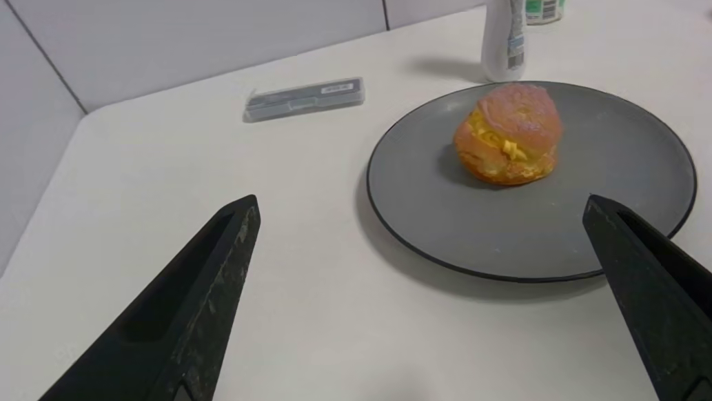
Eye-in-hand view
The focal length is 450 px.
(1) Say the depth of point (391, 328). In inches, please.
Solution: 10.4
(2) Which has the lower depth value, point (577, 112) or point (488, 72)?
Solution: point (577, 112)
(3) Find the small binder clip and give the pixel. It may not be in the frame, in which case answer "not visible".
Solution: not visible
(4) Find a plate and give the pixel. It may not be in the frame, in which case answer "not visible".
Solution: (606, 168)
